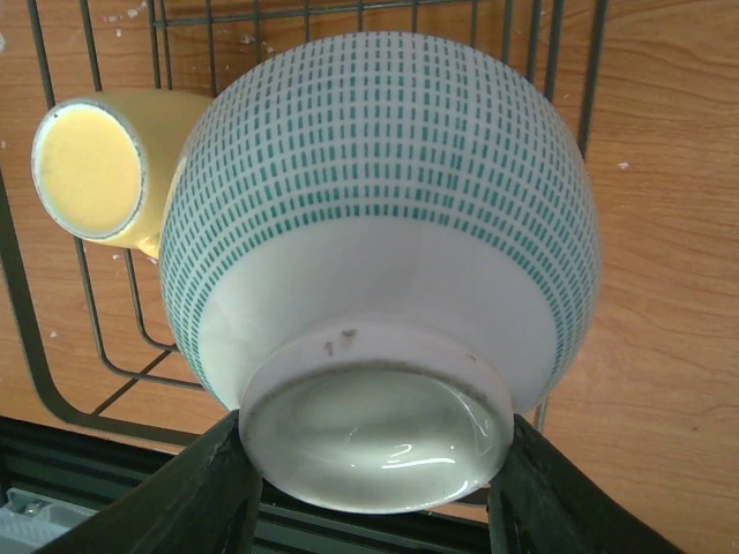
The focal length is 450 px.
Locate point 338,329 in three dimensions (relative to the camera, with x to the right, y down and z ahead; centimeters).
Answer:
(-0.5, 0.8, 7.0)

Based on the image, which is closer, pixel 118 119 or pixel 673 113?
pixel 118 119

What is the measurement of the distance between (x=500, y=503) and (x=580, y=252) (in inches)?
2.05

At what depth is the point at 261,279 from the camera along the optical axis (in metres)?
0.08

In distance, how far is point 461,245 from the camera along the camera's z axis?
7.4 cm

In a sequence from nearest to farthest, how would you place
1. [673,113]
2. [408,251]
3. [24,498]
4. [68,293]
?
[408,251]
[673,113]
[68,293]
[24,498]

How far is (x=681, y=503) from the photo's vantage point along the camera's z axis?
0.920 feet

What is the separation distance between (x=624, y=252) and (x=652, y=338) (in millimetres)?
55

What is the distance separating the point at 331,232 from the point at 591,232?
5.3 cm

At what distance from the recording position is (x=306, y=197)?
7.3 centimetres

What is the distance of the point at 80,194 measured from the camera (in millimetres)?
184

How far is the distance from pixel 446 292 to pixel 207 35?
0.908 ft

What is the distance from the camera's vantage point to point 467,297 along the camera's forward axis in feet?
0.25

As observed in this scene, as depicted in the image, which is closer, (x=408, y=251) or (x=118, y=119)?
(x=408, y=251)

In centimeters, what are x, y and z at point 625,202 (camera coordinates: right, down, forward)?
(13.8, -3.9, 24.2)

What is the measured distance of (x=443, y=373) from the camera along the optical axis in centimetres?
7.0

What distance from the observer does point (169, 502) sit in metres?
0.06

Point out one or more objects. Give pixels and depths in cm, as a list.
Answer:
- bowl (381, 208): 7.1 cm
